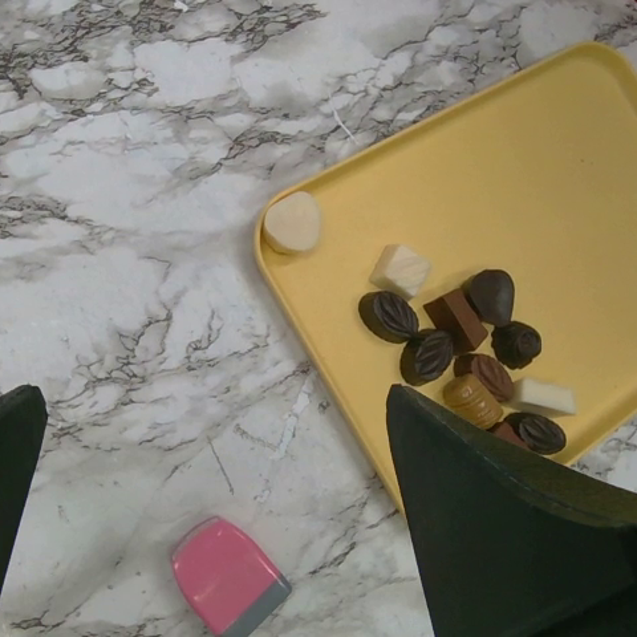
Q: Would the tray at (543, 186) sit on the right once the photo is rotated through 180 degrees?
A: no
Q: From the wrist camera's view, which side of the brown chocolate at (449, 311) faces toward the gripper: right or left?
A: left
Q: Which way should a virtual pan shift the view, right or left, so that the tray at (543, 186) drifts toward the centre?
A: right
